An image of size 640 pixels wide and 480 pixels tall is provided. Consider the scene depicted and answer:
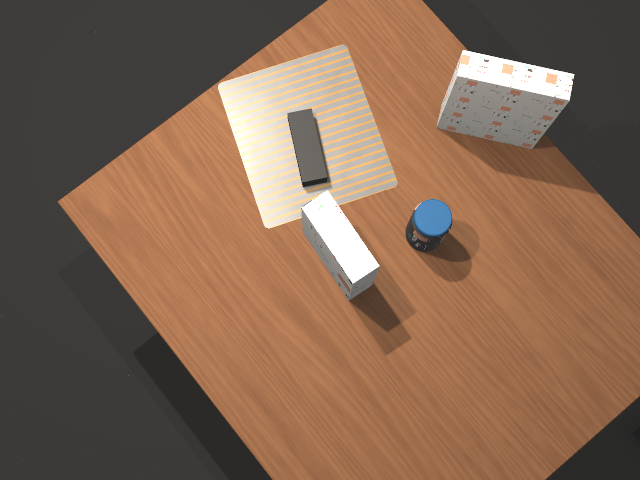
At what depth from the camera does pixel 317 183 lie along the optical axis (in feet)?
5.93

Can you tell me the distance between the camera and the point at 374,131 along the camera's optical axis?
1838 mm

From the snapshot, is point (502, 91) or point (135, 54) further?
point (135, 54)

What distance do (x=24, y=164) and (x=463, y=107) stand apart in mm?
1457

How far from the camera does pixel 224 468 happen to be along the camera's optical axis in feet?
7.78

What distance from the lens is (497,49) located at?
264.4 centimetres

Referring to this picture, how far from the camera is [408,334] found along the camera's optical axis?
5.726 ft

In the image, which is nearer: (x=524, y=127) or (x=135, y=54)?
(x=524, y=127)

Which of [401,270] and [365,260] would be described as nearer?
[365,260]

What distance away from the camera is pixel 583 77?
2625mm

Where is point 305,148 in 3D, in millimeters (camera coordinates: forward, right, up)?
(1790, -31, 193)

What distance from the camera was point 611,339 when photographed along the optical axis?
68.70 inches

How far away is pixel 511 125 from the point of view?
173.2cm

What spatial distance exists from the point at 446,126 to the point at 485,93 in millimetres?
214

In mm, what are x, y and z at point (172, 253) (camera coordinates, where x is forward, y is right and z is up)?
(1779, -309, -28)

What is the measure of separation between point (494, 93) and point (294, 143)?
434mm

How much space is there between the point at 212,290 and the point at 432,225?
1.560ft

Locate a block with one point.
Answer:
(307, 147)
